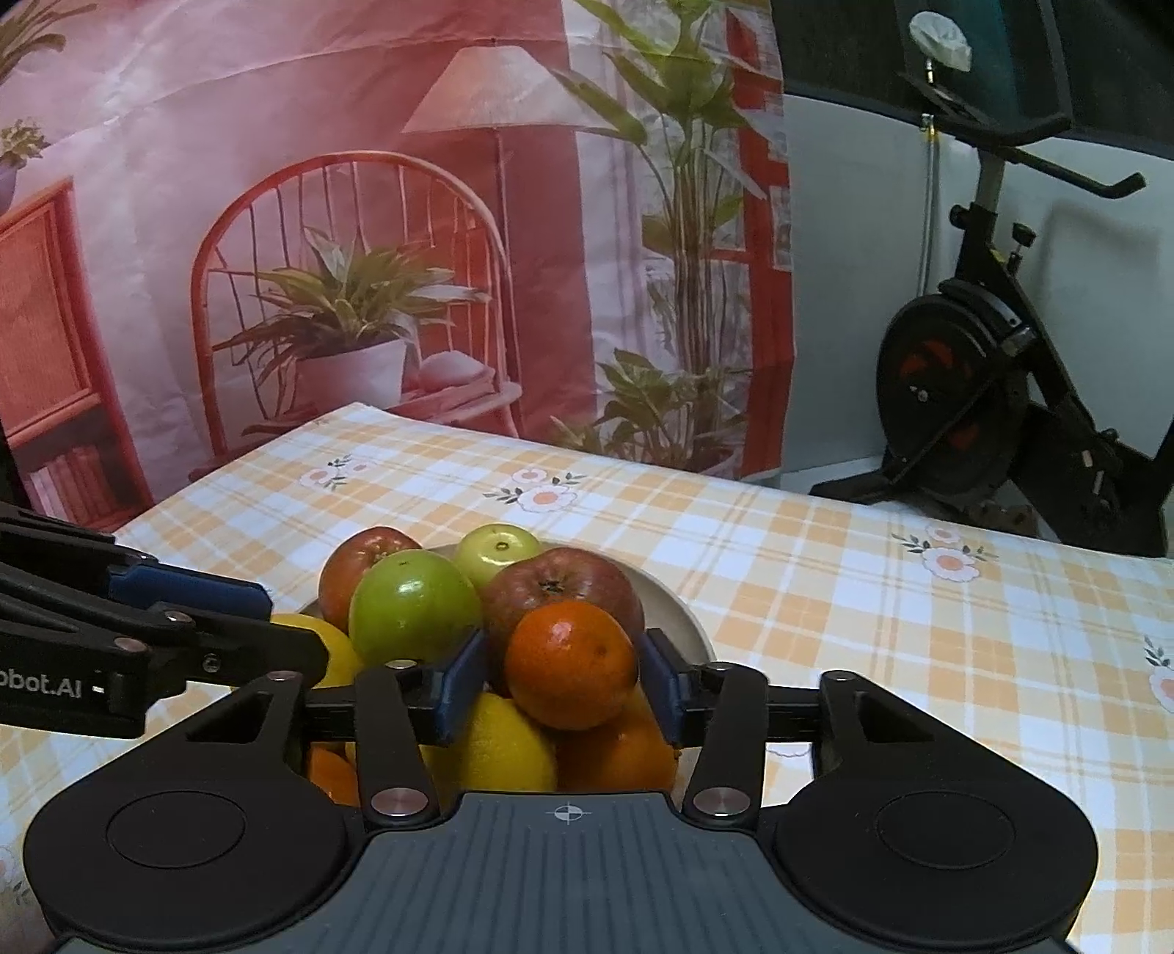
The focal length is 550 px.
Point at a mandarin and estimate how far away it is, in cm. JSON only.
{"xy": [569, 657], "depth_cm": 14.7}
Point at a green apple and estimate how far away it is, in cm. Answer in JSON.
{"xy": [413, 607], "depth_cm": 16.4}
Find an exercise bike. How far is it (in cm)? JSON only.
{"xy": [963, 425], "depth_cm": 93.5}
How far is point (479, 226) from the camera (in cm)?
61.6
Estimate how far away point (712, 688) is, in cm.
9.9
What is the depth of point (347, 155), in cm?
50.8
